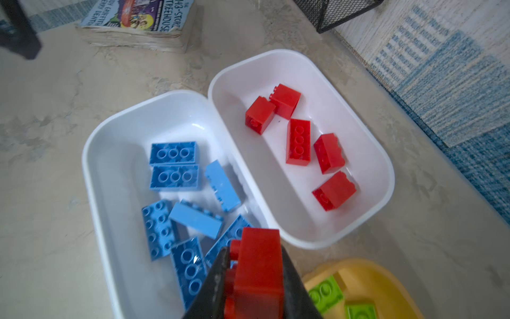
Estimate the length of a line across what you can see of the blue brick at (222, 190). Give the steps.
Real size: about 6.3 cm
Endpoints: (208, 164), (233, 208)
Size in pixels = sqrt((233 - 208)^2 + (208 - 164)^2) = 51 px
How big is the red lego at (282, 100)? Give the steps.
Real size: about 4.3 cm
Endpoints: (270, 94), (295, 107)
Size in pixels = sqrt((295 - 270)^2 + (107 - 94)^2) = 28 px
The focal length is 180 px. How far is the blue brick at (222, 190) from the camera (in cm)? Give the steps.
Depth = focal length * real size / size in pixels = 180 * 6.3 / 51 = 22.2 cm
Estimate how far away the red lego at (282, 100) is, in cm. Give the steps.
Depth = focal length * real size / size in pixels = 180 * 4.3 / 28 = 27.6 cm
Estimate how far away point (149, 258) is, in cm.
22.9
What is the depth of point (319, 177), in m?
0.270
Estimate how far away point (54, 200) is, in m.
0.257
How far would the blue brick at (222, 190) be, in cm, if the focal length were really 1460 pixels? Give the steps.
Depth = focal length * real size / size in pixels = 1460 * 6.3 / 51 = 180.4 cm
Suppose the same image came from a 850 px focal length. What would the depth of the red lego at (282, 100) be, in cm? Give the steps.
Depth = focal length * real size / size in pixels = 850 * 4.3 / 28 = 130.5 cm
